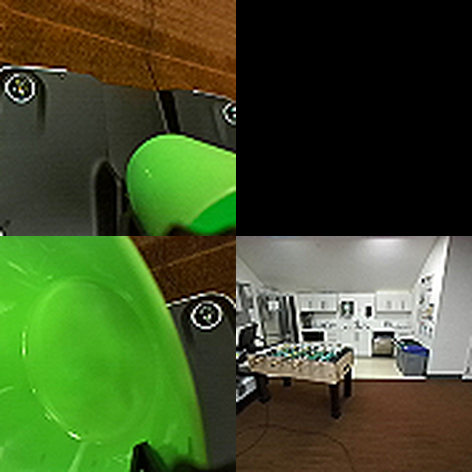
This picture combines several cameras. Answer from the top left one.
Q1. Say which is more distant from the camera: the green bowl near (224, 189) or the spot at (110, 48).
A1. spot at (110, 48)

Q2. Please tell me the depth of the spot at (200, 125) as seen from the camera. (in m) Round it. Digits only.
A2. 0.62

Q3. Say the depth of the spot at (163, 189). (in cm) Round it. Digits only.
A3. 13

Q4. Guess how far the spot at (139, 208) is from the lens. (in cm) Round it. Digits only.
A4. 14

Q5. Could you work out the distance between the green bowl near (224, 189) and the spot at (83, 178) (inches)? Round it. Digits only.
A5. 14

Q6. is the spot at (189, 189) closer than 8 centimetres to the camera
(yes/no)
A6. no

